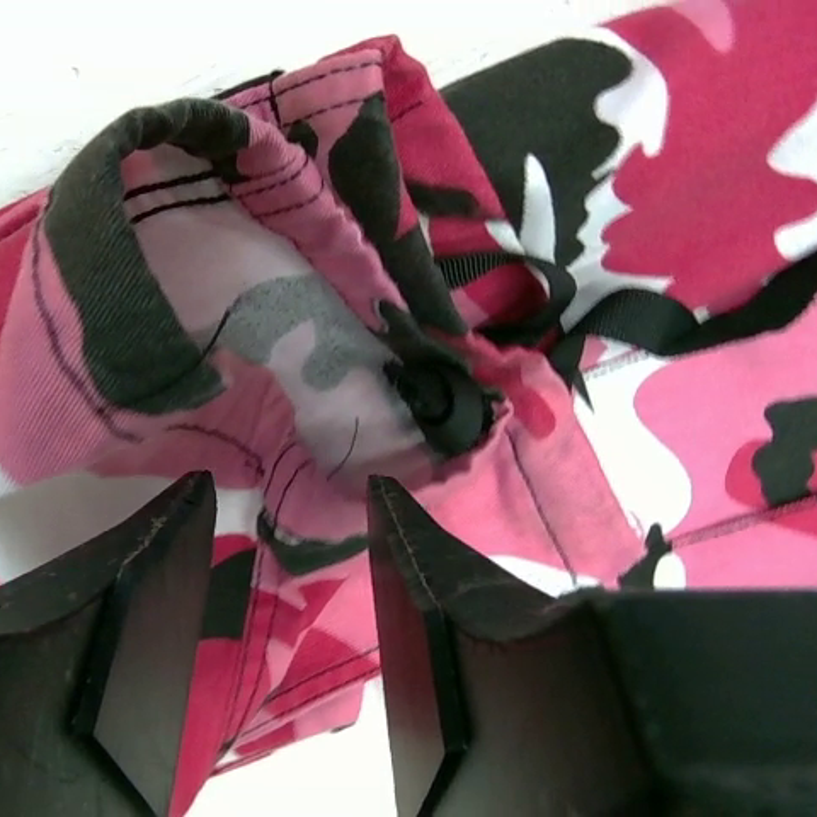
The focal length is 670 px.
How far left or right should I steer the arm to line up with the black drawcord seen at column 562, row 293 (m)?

Right: 0.068 meters.

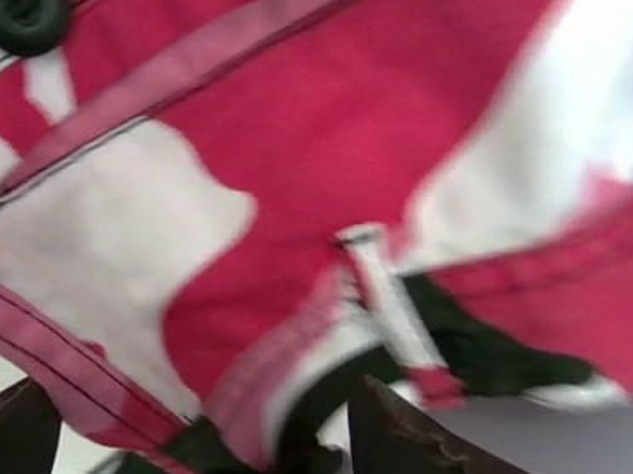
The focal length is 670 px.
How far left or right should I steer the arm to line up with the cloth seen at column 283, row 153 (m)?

Right: 0.018 meters.

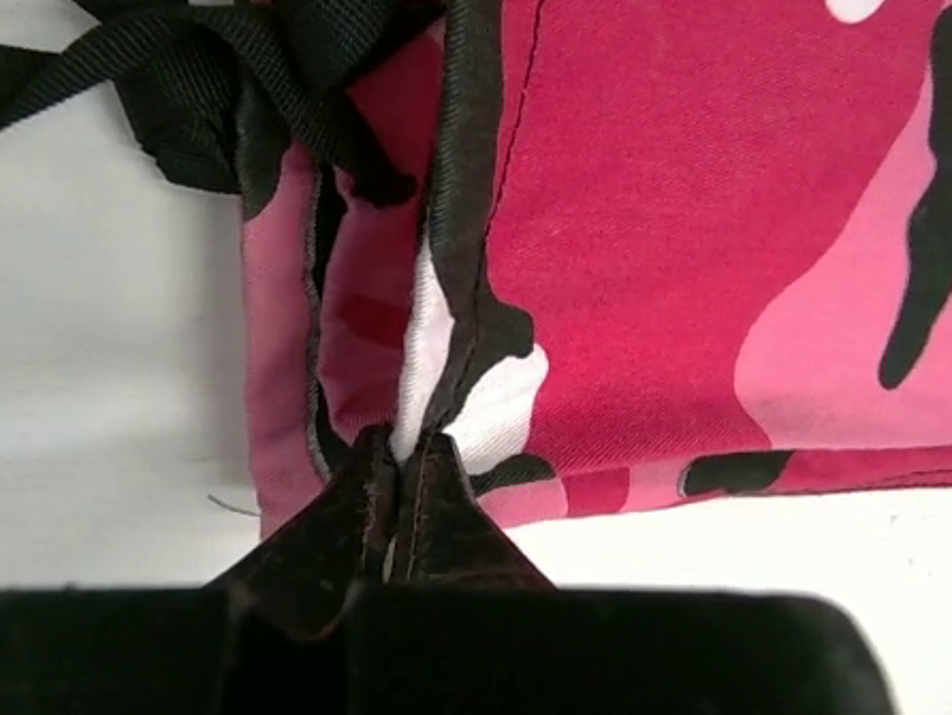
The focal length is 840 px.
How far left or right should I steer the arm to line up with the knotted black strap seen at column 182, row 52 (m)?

Left: 0.037 meters.

